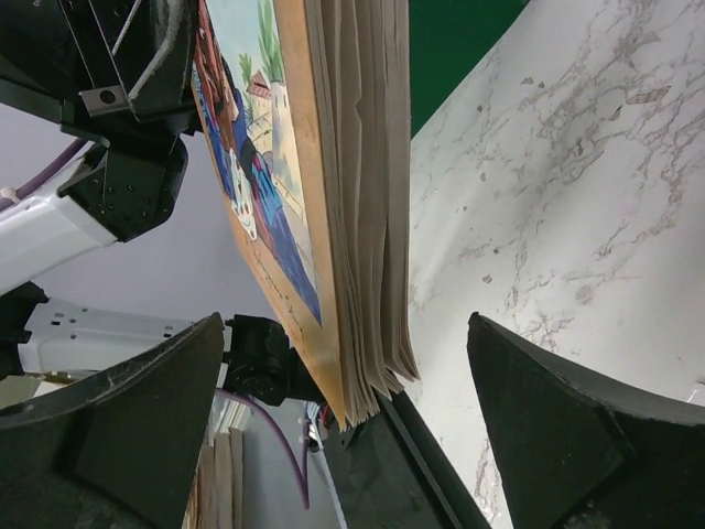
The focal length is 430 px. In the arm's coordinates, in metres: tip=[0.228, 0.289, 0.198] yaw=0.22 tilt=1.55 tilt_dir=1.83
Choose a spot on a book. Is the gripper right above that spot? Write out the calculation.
Book: pixel (300, 83)
Where the gripper would land: (344, 325)
Gap right in the image: about 0.073 m, after correcting for the viewing angle (in raw pixels, the point is left of the landing spot)
Gap up in the image: about 0.000 m
Image right, in the arm's axes = (cos(yaw), sin(yaw)) = (cos(0.22), sin(0.22)) = (0.976, 0.218)
Image up, in the arm's axes = (-sin(yaw), cos(yaw)) = (-0.218, 0.976)
Move = gap right * image right + gap up * image up = 0.073 * (0.976, 0.218) + 0.000 * (-0.218, 0.976) = (0.071, 0.016) m
New position = tip + move = (0.228, 0.289) + (0.071, 0.016) = (0.299, 0.305) m
Length of the move = sqrt(0.071^2 + 0.016^2) = 0.073 m
Lined up (within 0.02 m)? 0.073 >= 0.02, so no
